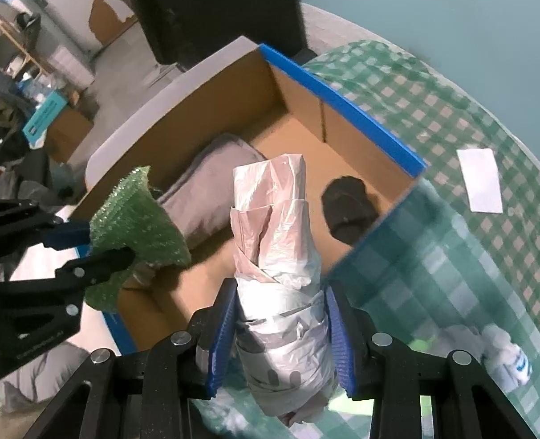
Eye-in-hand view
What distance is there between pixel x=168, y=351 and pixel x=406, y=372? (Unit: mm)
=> Around 67 millimetres, point to point.
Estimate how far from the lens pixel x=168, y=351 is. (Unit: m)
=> Close to 0.070 metres.
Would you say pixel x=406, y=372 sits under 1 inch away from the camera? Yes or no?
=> no
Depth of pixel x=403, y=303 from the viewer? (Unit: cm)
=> The camera is 26.4 centimetres from pixel x=403, y=303.
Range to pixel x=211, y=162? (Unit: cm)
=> Depth: 32.8 centimetres.
